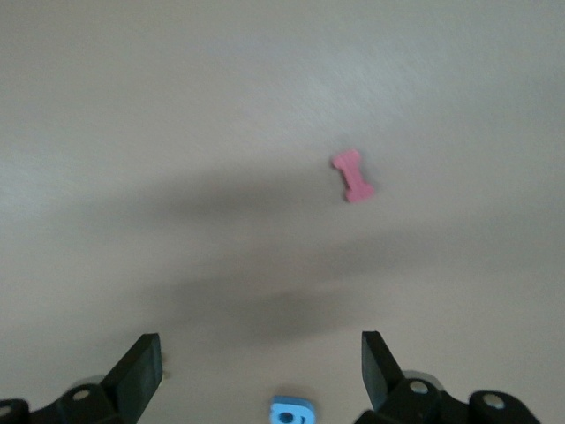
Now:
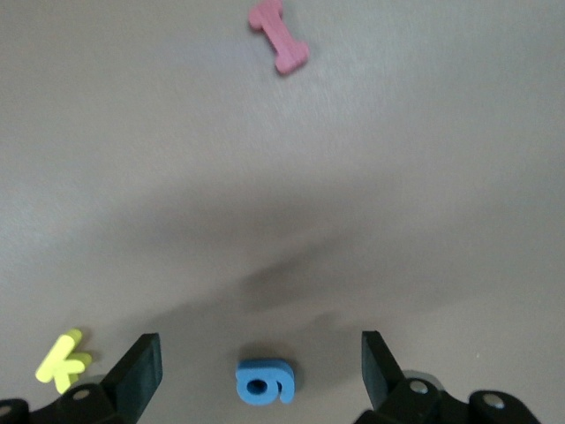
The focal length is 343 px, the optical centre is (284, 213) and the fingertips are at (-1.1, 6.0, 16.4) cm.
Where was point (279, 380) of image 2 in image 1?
[303, 415]
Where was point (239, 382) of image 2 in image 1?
[272, 413]
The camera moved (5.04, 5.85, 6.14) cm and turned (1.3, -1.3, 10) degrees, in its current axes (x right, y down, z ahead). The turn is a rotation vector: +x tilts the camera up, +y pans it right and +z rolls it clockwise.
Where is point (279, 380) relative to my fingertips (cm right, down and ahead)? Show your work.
Match in image 1: (303, 415)
Lens distortion: small
Corrected for the turn = (303, 415) rotated by (-1.3, 1.3, -10) degrees = (347, 419)
Disparity in x = 347 - 279 = 68 px
Pixels from centre = 347 - 284 = 63 px
Depth = (focal length * move right - pixels from centre * move ahead) / disparity = (343 * 5.04 - 63 * 6.14) / 68 = (1728.72 - 386.82) / 68 = 1341.9 / 68 = 19.7 cm
Right of the camera = (x - centre x) * depth / focal length = (279 - 284) * 19.7 / 343 = -0.3 cm
Down from the camera = (y - centre y) * depth / focal length = (380 - 213) * 19.7 / 343 = 9.6 cm
Offset = (right, down, depth) - fingertips = (-0.3, 9.6, 19.7) - (-1.1, 6.0, 16.4) = (0.8, 3.6, 3.3) cm
Is that point where the fingertips would close? no
